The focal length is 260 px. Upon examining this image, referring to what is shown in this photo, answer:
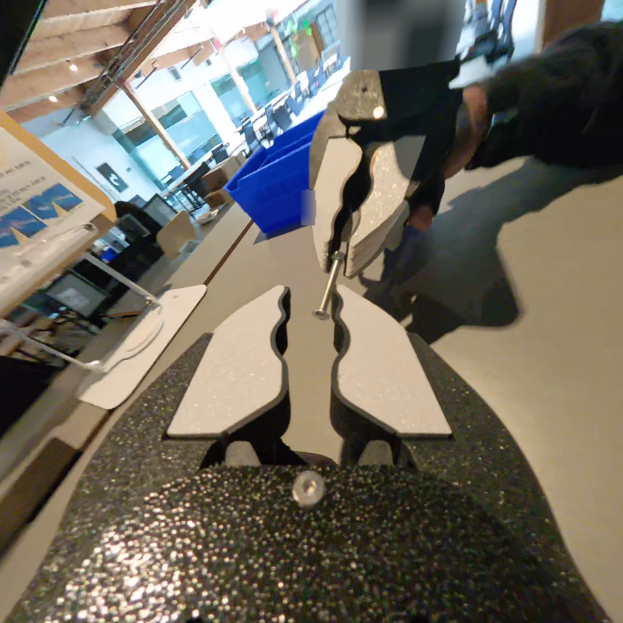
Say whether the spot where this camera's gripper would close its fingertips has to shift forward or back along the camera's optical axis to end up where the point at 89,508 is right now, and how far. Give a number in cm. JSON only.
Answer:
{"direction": "back", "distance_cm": 9.4}

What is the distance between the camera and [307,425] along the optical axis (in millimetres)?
201

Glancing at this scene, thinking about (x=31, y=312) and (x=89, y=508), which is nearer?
(x=89, y=508)

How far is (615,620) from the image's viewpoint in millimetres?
96

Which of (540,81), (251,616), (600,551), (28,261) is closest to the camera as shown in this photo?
(251,616)

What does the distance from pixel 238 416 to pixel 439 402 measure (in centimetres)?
5.4

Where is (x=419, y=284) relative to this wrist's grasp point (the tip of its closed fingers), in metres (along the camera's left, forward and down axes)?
(-0.100, 0.099, -0.015)

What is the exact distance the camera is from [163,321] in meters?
0.434

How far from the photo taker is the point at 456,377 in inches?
3.12

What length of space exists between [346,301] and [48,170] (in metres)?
0.536

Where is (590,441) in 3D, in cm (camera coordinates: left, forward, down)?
(-13.6, 12.8, 6.3)

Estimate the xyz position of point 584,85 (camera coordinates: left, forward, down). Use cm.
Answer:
(-19.8, 19.0, -16.4)

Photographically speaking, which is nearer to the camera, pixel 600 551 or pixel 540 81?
pixel 600 551

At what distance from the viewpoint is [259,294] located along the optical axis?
0.362 meters

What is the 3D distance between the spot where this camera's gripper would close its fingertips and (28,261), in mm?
444

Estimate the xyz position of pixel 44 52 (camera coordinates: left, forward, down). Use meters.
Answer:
(4.326, 4.232, -4.190)

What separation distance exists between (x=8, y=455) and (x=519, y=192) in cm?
220.7

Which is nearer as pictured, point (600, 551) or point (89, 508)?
point (89, 508)

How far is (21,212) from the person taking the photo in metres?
0.362

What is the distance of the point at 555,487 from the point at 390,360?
118 millimetres

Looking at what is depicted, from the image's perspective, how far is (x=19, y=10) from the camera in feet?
7.049

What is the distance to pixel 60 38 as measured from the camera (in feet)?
14.462

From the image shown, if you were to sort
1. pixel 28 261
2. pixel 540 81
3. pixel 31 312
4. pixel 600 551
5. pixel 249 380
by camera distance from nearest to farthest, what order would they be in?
pixel 249 380, pixel 600 551, pixel 540 81, pixel 28 261, pixel 31 312

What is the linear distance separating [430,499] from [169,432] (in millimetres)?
58

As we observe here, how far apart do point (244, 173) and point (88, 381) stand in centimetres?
44.9

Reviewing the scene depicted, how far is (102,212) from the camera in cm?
43.1

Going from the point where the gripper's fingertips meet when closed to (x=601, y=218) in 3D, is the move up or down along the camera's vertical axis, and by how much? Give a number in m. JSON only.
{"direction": "up", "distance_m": 0.062}
